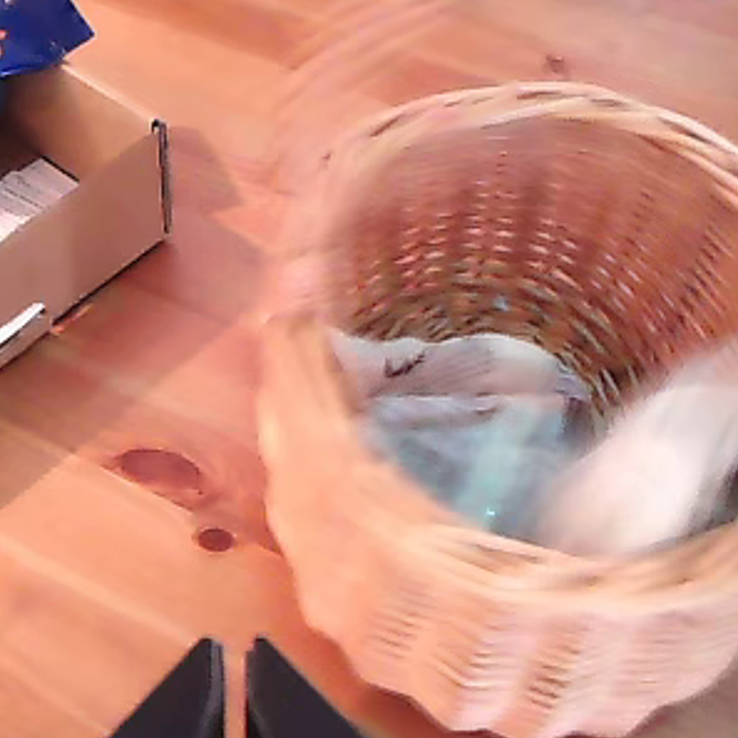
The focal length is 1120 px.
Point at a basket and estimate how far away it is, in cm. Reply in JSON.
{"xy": [577, 219], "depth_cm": 43.8}
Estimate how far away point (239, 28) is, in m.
0.645
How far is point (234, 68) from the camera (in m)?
0.624
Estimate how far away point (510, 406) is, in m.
0.402
